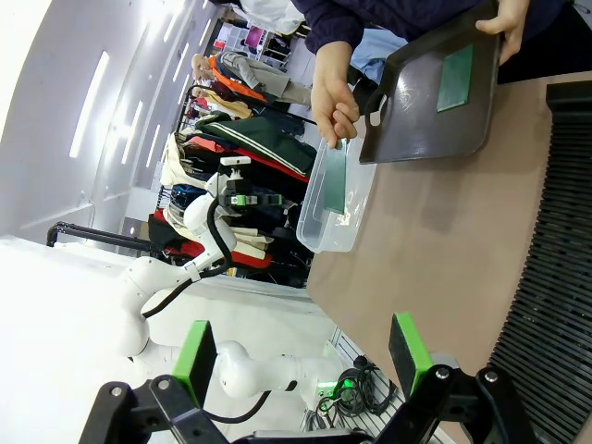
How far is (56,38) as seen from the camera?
2.03 meters

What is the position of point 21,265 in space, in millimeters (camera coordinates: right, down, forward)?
(-1280, 170, 1177)

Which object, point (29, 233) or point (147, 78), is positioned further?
point (147, 78)

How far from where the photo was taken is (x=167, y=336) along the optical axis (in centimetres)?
166.7

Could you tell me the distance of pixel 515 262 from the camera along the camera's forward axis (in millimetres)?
416

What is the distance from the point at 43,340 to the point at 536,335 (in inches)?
68.49

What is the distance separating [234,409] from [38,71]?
2.92m

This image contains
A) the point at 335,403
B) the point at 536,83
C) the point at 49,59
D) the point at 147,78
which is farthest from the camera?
the point at 147,78

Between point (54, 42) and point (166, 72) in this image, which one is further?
point (166, 72)

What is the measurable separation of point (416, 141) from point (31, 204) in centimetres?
327.9

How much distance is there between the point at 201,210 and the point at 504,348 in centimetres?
74.3

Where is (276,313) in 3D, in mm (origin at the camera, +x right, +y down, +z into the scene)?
(-118, 485, 1879)

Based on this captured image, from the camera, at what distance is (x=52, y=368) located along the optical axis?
1.17 metres

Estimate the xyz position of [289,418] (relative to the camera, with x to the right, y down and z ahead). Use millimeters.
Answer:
(-33, 834, 1309)

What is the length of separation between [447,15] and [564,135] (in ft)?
1.08

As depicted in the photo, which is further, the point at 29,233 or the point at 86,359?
the point at 29,233

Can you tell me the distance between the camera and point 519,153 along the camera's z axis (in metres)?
0.44

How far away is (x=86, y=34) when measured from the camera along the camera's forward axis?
242.4cm

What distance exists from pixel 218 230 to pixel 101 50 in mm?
3287

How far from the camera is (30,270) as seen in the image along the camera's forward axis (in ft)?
3.92

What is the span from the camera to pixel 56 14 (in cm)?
187.5

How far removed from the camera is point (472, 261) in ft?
1.64

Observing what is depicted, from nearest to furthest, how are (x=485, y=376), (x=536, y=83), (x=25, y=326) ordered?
(x=485, y=376) < (x=536, y=83) < (x=25, y=326)
